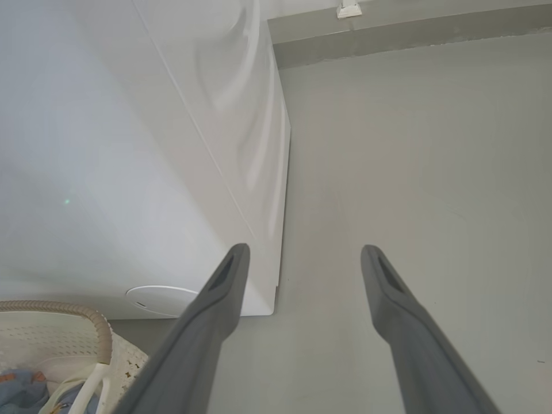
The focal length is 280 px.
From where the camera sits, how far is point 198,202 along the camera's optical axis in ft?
0.701

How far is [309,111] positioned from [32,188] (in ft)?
1.993

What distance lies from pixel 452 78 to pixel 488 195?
1.299 feet

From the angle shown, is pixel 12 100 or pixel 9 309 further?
pixel 9 309

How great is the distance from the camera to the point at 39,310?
12.66 inches

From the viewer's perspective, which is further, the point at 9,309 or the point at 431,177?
the point at 431,177

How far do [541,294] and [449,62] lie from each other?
2.146ft

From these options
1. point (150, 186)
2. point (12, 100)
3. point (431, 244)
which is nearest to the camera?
point (12, 100)

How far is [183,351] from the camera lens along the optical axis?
0.215 feet

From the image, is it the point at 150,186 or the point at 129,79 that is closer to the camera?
the point at 129,79

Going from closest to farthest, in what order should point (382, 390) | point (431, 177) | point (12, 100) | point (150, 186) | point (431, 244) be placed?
point (12, 100) < point (150, 186) < point (382, 390) < point (431, 244) < point (431, 177)

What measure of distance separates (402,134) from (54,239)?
597 mm

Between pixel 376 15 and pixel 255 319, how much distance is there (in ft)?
2.946

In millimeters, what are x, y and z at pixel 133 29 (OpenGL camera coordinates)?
(-72, 90, -154)

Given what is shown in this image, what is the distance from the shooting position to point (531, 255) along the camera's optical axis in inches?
14.65

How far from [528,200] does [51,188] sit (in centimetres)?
60.6

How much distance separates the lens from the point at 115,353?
0.291m

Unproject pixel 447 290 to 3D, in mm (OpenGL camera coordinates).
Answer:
(234, -114, -366)

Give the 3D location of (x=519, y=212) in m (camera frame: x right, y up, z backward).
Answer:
(0.385, -0.007, -0.420)

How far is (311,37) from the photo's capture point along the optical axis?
85.4 cm

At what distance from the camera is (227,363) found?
366 mm

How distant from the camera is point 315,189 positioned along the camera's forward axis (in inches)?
21.21

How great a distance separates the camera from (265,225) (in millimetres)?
383
